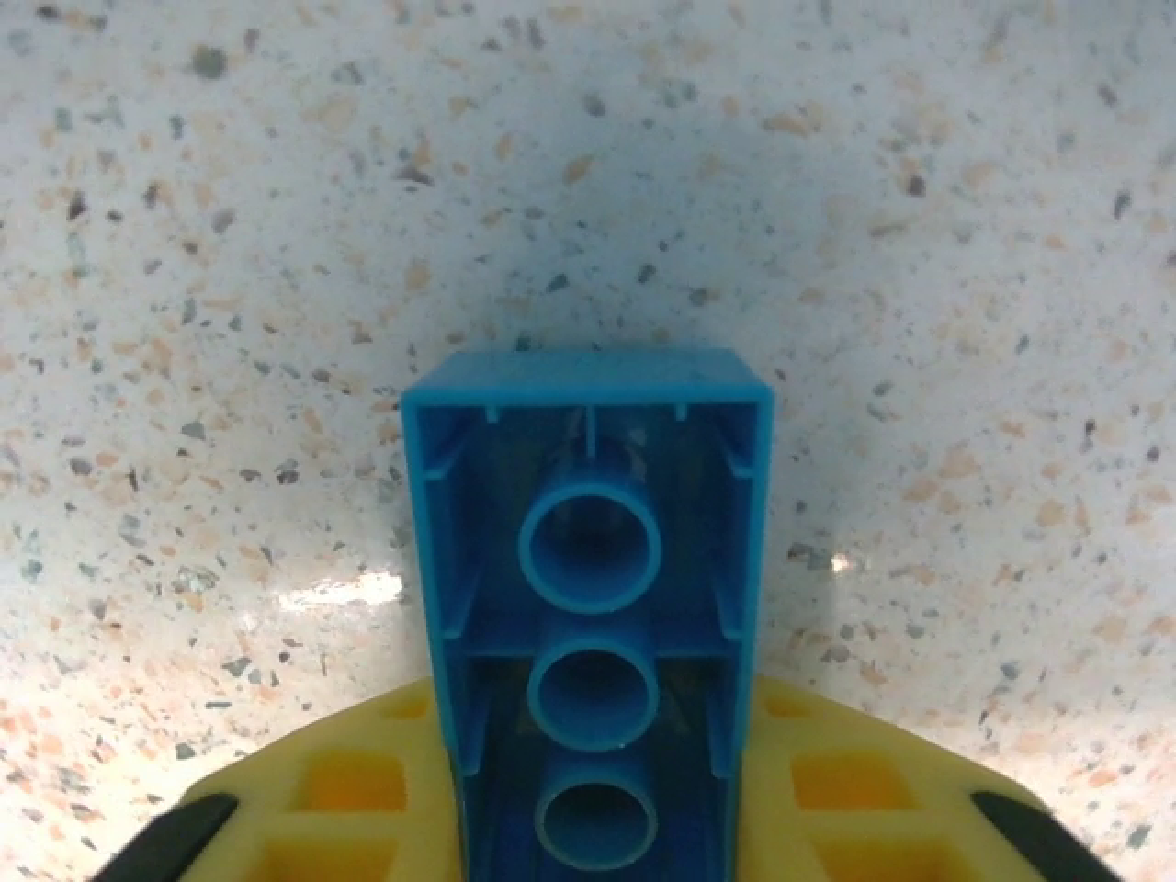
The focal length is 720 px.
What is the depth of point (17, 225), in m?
0.083
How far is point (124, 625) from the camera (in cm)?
9.8
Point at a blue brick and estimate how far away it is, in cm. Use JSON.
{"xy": [590, 486], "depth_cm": 6.5}
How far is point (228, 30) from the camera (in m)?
0.076
